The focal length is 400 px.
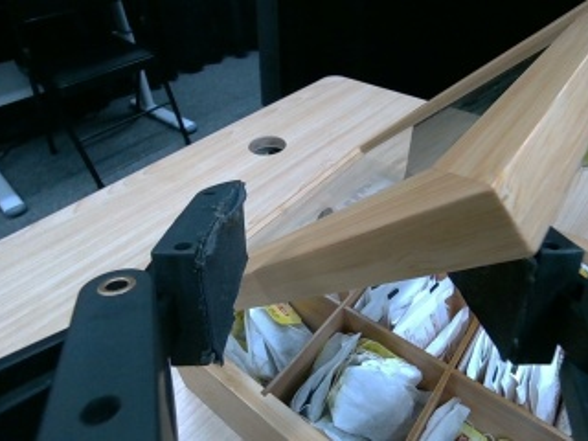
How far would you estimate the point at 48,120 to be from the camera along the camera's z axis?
1.963 meters

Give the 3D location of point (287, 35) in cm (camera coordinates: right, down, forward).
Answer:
(-2.0, -62.5, 135.1)

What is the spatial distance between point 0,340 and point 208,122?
1830 millimetres

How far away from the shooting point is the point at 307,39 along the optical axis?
1.290 meters

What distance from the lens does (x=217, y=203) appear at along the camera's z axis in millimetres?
99

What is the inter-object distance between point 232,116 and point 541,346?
6.942 ft

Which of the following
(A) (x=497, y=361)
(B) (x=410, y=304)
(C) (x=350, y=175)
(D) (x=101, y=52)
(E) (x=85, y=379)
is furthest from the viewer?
(D) (x=101, y=52)

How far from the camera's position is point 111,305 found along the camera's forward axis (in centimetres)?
7.0

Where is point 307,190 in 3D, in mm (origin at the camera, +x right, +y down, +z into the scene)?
(12, -24, 319)

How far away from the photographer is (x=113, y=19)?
71.51 inches

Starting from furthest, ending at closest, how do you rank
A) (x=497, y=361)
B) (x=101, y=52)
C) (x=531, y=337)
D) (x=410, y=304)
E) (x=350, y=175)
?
(x=101, y=52) > (x=350, y=175) > (x=410, y=304) > (x=497, y=361) > (x=531, y=337)

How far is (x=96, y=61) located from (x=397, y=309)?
5.422 feet

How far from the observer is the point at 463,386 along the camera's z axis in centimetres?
20.1

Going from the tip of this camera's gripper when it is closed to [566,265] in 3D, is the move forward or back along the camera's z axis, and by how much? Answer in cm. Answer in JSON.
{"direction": "back", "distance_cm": 3.7}

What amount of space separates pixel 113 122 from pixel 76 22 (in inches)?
19.42

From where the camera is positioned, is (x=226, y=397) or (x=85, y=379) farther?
(x=226, y=397)

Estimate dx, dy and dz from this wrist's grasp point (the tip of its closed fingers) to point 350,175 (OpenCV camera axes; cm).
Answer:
(3.1, -4.0, 22.7)

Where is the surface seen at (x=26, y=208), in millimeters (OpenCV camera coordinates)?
(-1017, -45, 1583)

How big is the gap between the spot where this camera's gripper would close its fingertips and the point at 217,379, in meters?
0.142

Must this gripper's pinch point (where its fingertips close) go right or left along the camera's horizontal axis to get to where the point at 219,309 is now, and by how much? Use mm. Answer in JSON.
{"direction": "left", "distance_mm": 34}

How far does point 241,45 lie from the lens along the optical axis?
277.7 cm

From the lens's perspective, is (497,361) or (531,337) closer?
(531,337)

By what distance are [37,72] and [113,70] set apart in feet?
0.808

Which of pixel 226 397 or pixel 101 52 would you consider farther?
pixel 101 52

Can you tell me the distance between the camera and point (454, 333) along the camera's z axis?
0.227 metres

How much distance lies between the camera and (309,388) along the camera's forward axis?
8.21 inches

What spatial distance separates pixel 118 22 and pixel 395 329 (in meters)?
2.033
